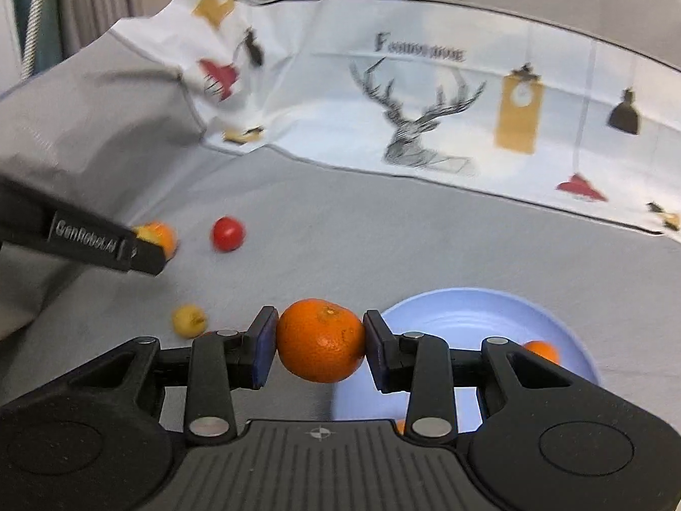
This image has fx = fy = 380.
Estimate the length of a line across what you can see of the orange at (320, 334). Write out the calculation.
Actual size ≈ 3.0 cm
Edge pixels: (320, 299), (320, 383)
Size in pixels = 383 - 299 = 84 px
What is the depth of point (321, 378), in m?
0.123
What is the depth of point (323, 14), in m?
0.491
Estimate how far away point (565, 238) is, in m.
0.356
